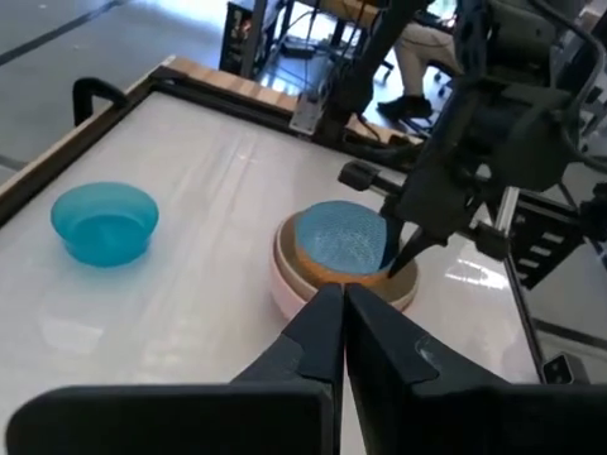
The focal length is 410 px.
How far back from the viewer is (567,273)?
2.306 metres

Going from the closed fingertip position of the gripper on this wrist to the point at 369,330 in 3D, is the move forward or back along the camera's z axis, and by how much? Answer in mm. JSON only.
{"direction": "back", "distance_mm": 32}

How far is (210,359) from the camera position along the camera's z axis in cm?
44.3

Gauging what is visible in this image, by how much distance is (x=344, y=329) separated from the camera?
3.32 inches

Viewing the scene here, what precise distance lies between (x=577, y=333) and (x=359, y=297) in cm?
231.8

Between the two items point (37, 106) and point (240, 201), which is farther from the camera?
point (37, 106)

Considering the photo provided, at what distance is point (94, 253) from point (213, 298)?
15.0 centimetres

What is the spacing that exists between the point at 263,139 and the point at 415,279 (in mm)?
469

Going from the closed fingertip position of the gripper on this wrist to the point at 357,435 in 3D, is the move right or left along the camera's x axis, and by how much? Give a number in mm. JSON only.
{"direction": "right", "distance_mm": 46}

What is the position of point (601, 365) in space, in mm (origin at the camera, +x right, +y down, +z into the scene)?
(1343, 625, 1817)

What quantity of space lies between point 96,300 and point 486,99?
44.7cm

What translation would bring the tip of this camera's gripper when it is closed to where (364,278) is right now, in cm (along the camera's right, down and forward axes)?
(5.7, 3.6, 34.2)

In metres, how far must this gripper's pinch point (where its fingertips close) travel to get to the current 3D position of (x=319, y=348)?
0.041

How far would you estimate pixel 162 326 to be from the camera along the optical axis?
45.5 centimetres

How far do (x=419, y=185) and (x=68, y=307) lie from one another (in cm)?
38.8

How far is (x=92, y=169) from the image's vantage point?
61.4 centimetres

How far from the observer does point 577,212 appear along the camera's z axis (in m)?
0.902

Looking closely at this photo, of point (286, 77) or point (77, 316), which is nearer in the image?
point (77, 316)

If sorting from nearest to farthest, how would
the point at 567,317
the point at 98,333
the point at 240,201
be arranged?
the point at 98,333
the point at 240,201
the point at 567,317

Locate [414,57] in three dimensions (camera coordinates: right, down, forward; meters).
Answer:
(0.699, -1.075, 2.587)

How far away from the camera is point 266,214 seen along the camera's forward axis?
25.67 inches

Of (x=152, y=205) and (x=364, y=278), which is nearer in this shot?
(x=364, y=278)

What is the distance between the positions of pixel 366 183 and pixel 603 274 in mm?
2646

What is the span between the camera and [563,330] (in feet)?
6.311

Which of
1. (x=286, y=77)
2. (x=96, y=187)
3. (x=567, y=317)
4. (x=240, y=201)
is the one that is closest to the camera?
(x=96, y=187)

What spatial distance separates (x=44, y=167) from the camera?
22.67 inches

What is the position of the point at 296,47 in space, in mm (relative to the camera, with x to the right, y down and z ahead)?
(-53, -1359, 3093)
